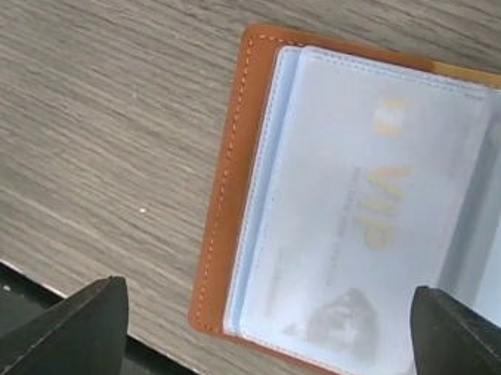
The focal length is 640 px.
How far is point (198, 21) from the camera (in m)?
0.203
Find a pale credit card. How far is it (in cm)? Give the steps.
Position in the image: (383, 130)
Opposite edges: (316, 363), (394, 66)
Size in the image = sqrt((394 - 316)^2 + (363 - 66)^2) = 307 px
Actual size: about 9.4 cm
Distance = focal length * actual size / size in the image = 640 * 9.4 / 307 = 19.6 cm
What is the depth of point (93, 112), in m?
0.222
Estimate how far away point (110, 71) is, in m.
0.217
